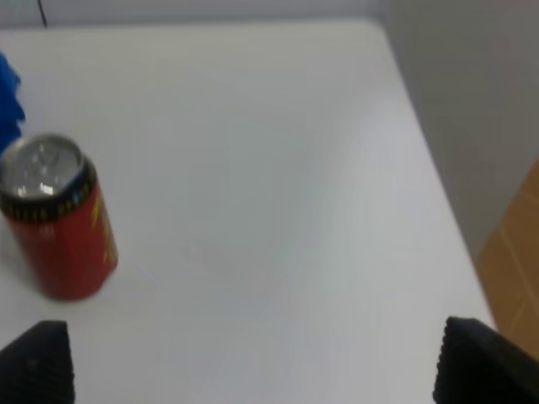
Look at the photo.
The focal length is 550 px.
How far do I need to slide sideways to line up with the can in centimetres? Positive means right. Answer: -12.2
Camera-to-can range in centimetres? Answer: 34.1
